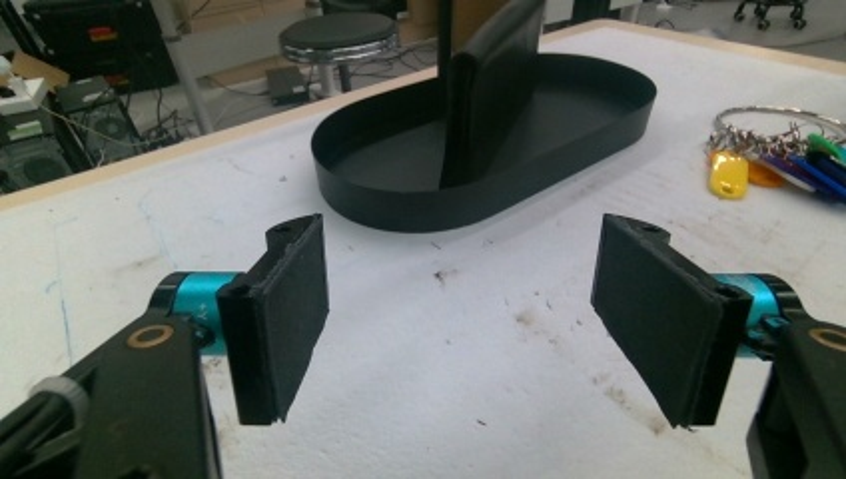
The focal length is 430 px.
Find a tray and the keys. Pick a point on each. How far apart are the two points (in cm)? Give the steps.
Tray: pixel (557, 150), depth ≈ 27.8 cm
Keys: pixel (775, 154), depth ≈ 28.6 cm
Gap across the image ≈ 14.9 cm
Depth gap = 28.6 − 27.8 = 0.8 cm
Distance = √(gap across the image² + depth gap²) = √(14.9² + 0.8²) = 14.9 cm
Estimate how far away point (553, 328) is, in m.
0.203
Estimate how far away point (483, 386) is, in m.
0.181
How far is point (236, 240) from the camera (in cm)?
26.7
